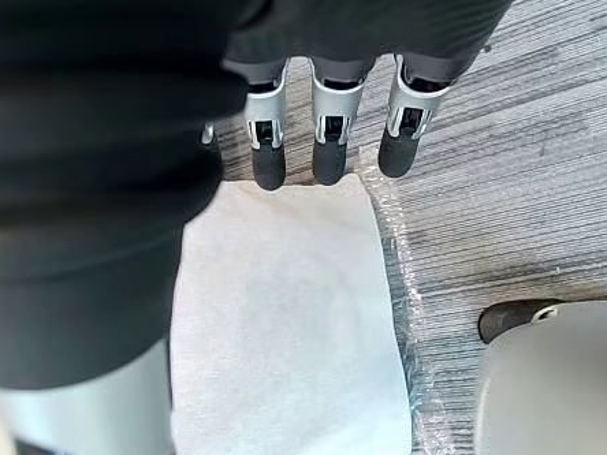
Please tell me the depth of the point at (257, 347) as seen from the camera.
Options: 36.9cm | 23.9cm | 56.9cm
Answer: 36.9cm
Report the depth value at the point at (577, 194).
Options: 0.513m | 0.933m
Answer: 0.513m
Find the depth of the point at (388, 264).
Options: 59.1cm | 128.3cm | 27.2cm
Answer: 59.1cm
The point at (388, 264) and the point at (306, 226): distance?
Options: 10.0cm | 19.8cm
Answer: 19.8cm
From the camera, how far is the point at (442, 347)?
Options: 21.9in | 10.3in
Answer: 21.9in
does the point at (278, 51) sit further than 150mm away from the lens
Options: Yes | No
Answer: No
